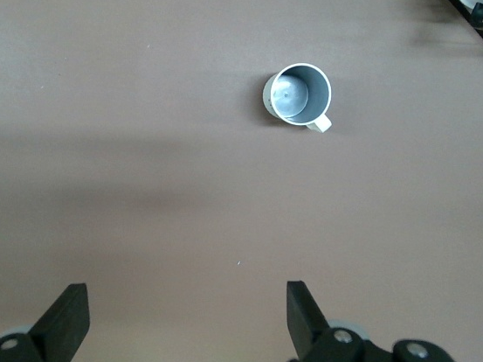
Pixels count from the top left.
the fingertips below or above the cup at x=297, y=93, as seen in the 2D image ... Below
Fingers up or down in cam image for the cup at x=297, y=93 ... Up
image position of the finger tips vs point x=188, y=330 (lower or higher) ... Higher
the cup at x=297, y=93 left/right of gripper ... Right
